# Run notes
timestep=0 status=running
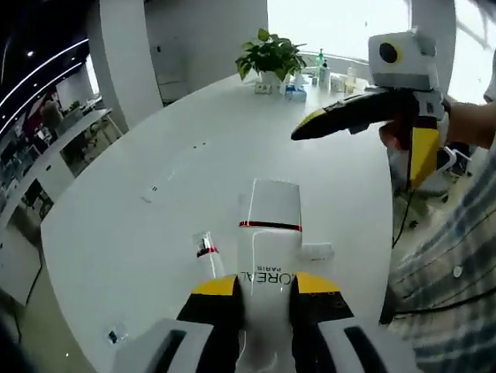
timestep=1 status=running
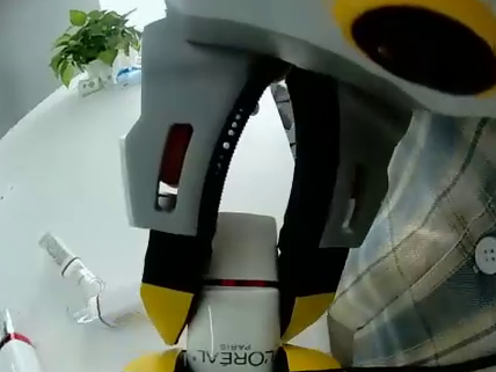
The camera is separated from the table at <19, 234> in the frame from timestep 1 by 25.8 cm.
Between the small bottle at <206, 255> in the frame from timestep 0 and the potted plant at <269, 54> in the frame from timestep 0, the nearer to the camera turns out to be the small bottle.
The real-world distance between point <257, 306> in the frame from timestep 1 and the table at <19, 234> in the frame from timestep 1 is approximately 40.4 cm.
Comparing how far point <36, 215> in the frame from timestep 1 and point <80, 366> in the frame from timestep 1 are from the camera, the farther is point <36, 215> in the frame from timestep 1.
